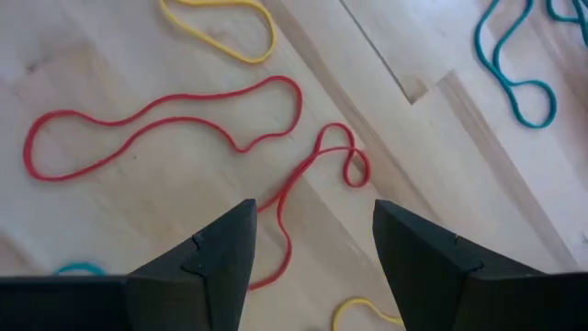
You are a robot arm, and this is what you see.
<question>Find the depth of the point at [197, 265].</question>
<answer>I'd estimate 6.2 centimetres.</answer>
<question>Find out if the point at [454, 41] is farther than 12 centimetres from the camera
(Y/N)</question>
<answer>Y</answer>
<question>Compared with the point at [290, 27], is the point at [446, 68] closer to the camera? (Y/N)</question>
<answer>N</answer>
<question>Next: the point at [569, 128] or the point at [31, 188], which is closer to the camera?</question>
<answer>That would be the point at [31, 188].</answer>
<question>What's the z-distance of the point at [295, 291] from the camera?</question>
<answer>The camera is 18.1 centimetres from the point at [295, 291].</answer>
